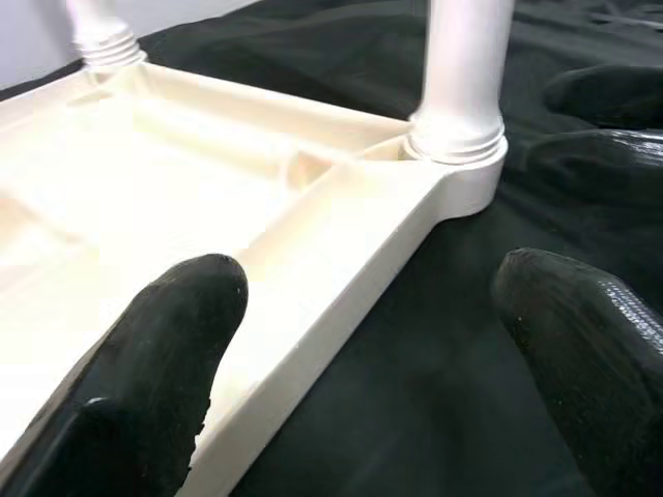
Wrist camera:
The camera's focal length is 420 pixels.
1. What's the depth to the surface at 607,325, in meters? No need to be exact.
0.07 m.
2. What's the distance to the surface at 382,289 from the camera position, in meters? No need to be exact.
0.19 m.
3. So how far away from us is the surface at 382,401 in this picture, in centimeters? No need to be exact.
16 cm.
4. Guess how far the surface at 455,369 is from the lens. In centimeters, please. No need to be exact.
16 cm.
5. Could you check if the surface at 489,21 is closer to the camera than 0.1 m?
No.
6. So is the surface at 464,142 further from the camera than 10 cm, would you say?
Yes.
